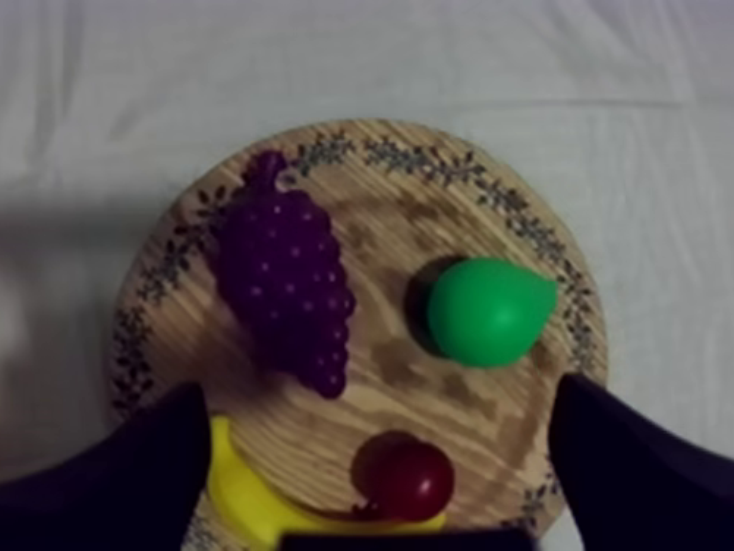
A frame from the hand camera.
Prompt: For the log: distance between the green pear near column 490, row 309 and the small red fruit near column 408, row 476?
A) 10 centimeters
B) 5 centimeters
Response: A)

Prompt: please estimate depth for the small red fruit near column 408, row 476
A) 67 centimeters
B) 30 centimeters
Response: B)

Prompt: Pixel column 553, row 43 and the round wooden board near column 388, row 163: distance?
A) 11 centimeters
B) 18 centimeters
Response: B)

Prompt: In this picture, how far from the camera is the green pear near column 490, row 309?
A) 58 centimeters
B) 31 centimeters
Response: B)

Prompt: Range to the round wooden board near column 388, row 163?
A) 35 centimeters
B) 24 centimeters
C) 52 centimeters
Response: A)

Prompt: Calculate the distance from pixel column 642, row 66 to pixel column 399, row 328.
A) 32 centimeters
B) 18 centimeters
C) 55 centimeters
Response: A)

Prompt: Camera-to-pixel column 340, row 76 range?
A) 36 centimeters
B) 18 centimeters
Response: A)

